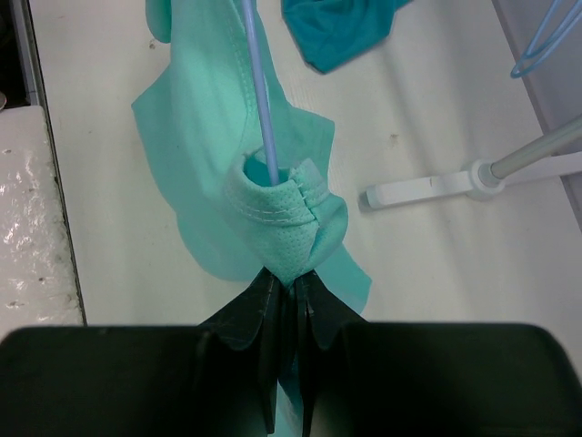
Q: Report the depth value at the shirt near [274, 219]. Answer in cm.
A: 12.7
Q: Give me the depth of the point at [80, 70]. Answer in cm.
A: 45.5
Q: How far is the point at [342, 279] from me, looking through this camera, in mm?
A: 457
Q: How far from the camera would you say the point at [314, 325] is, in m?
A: 0.081
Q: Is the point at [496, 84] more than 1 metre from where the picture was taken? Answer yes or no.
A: no
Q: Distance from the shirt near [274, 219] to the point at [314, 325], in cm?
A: 5.3
